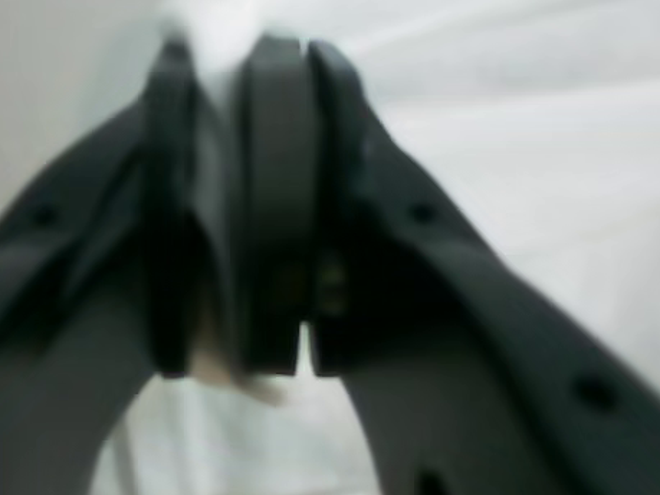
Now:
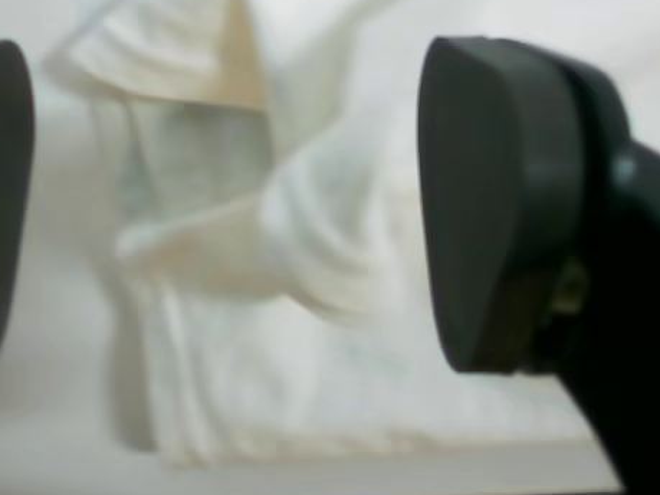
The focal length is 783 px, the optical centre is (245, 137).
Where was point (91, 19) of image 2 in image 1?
hidden
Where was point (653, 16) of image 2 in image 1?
out of view
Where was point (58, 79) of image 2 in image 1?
out of view
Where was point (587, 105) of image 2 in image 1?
on the gripper
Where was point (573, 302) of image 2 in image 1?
on the gripper
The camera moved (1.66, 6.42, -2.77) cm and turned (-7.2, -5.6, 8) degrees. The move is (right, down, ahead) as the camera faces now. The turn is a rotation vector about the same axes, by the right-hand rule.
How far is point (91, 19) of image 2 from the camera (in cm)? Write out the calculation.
Match in image 1: hidden, so can't triangulate
Depth by eye ≈ 24.9 cm
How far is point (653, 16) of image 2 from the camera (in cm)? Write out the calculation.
Match in image 1: out of view, so can't triangulate
Depth by eye ≈ 18.9 cm
